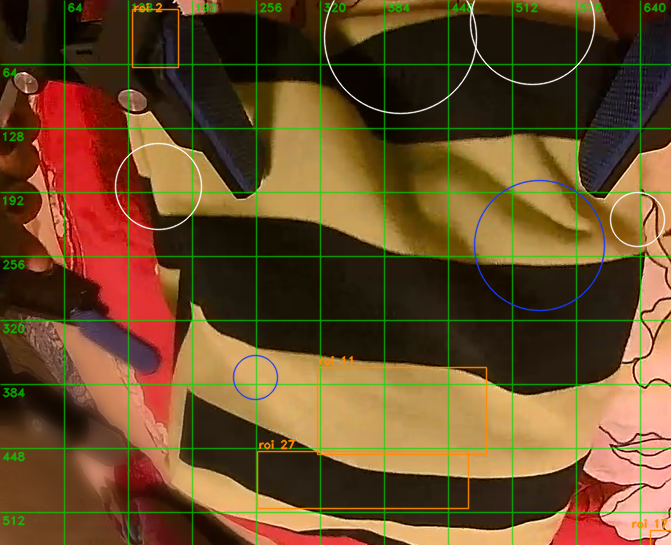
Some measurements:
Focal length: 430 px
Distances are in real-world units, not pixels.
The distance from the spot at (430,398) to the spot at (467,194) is 0.06 m.
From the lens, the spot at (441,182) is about 0.12 m away.
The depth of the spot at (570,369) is 0.11 m.
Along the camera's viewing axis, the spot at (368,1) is 0.14 m out.
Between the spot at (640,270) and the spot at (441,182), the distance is 0.07 m.
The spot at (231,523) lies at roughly 0.60 m from the camera.
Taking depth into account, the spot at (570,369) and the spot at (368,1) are 0.15 m apart.
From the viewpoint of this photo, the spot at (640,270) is 0.11 m away.
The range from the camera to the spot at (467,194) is 0.12 m.
